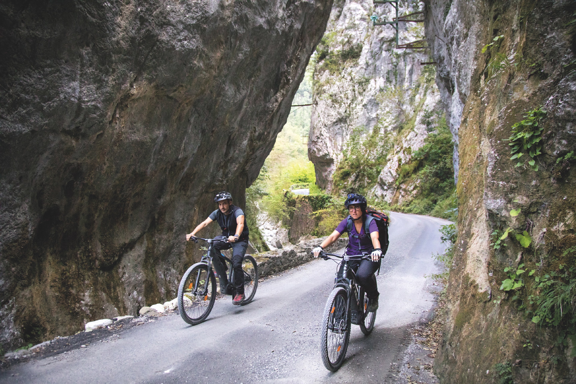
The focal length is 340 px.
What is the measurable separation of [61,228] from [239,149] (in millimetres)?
6253

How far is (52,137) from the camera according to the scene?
5629 mm

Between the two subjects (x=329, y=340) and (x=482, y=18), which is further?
(x=482, y=18)

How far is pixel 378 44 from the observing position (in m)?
42.3

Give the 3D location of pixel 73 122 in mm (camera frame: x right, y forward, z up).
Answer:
(-3655, 5809, 1188)

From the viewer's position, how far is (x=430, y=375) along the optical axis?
12.3 ft

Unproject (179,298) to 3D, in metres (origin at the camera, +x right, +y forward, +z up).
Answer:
(-1.62, 5.10, -1.59)

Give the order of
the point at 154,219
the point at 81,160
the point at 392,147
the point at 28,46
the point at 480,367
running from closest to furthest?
the point at 480,367
the point at 28,46
the point at 81,160
the point at 154,219
the point at 392,147

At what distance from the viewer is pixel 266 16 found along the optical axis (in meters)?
9.63

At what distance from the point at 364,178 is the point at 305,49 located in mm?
25453

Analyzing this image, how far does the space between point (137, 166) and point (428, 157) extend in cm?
2849

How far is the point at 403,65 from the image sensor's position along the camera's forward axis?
40.8 meters

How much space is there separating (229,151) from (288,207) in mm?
12873

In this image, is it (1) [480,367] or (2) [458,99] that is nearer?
(1) [480,367]

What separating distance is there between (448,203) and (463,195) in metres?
22.2

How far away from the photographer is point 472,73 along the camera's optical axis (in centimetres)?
669

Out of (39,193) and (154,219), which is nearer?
(39,193)

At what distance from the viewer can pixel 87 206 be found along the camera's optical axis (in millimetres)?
7098

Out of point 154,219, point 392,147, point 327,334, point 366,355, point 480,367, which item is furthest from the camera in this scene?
point 392,147

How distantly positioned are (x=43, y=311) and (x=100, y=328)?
4.97 ft

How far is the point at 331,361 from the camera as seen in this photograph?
12.2 ft

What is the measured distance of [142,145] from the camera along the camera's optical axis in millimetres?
7676

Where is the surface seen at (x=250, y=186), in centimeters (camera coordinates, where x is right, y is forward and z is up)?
(-194, 1770, 30)
